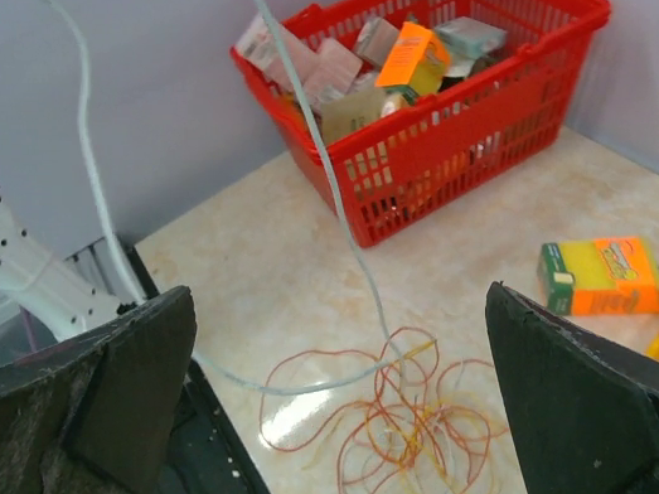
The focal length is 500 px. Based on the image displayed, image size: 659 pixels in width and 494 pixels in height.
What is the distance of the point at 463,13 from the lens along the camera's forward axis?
33.44 inches

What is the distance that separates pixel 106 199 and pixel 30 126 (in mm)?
171

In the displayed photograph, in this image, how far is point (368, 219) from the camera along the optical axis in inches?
27.44

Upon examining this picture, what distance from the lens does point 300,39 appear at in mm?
756

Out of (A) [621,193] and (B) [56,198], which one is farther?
(B) [56,198]

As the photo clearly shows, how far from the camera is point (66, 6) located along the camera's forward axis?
25.66 inches

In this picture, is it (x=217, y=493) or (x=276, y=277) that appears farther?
(x=276, y=277)

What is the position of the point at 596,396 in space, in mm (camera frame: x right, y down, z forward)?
(46, 26, 84)

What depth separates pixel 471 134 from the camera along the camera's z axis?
0.66 m

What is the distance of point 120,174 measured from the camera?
835mm

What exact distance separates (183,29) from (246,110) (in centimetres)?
18.3

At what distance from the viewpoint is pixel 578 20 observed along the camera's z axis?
587 mm

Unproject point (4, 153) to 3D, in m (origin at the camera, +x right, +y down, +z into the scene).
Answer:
(-0.465, -0.135, 0.719)

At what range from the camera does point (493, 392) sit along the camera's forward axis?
1.910ft

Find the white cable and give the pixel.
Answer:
[326,163]

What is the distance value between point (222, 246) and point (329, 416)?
344 mm

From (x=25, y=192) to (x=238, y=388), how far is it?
0.45m

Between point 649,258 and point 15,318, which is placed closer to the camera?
point 649,258
